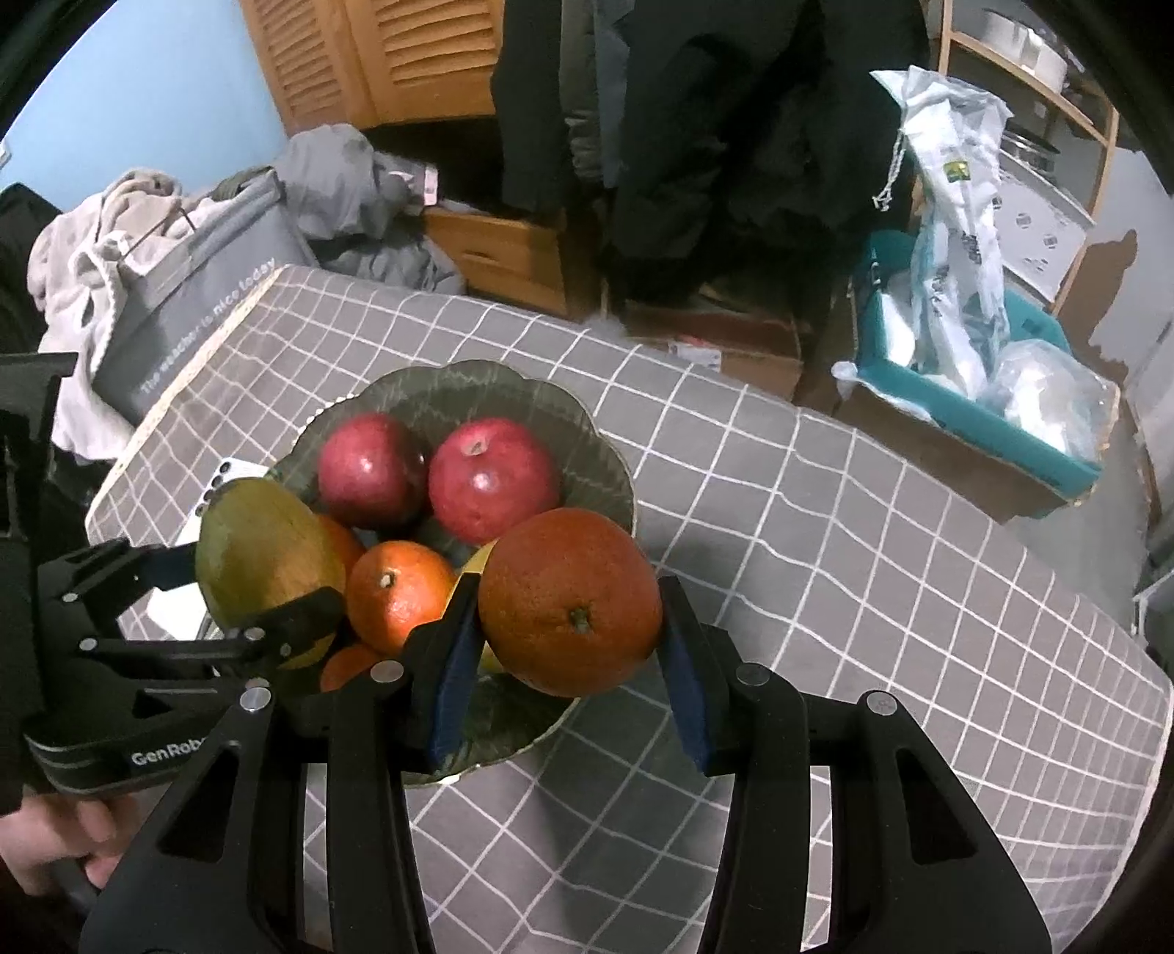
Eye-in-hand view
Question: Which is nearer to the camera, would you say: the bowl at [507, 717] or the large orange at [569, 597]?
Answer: the large orange

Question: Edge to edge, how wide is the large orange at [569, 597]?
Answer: roughly 3.9 centimeters

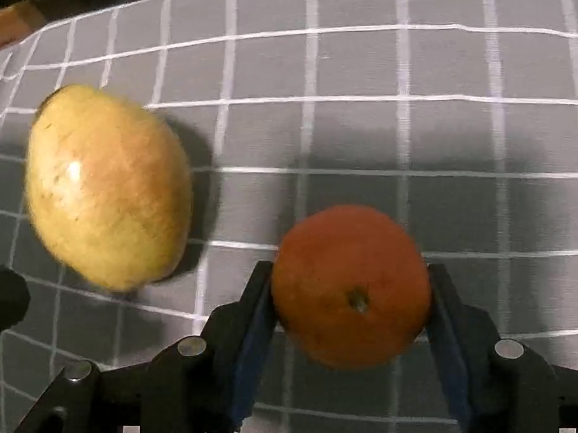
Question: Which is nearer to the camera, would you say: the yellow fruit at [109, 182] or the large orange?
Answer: the large orange

